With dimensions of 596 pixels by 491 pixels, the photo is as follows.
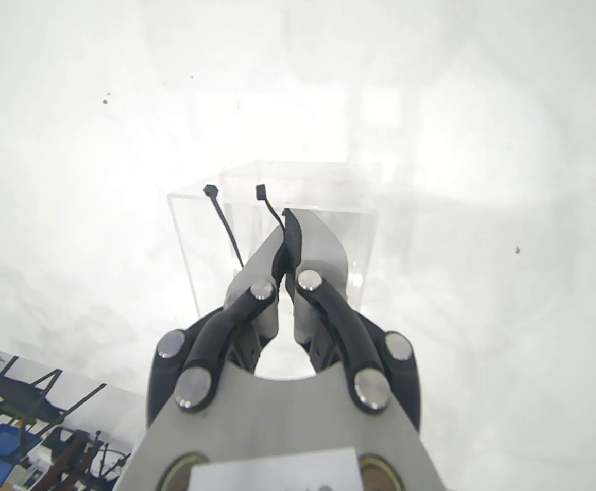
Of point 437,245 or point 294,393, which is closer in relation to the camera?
point 294,393

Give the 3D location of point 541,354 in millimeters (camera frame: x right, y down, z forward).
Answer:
(144, 63, 145)

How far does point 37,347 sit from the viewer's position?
0.34m

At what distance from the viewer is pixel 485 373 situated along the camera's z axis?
6.40 inches

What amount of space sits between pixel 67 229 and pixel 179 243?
4.40 inches

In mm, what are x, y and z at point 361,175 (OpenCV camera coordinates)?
(34, -38, 119)

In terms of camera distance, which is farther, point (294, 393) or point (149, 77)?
point (149, 77)

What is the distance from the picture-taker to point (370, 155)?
0.11 meters

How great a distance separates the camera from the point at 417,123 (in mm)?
103

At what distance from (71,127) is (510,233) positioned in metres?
0.26

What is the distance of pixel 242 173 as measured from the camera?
0.13 meters

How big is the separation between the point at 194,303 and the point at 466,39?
0.765ft

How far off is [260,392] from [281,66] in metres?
0.13

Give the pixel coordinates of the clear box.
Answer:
(183, 243)

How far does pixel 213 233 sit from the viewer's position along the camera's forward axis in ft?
0.52

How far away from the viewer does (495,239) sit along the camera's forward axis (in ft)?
0.40

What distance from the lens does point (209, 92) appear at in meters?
0.11

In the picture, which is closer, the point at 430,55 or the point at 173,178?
the point at 430,55
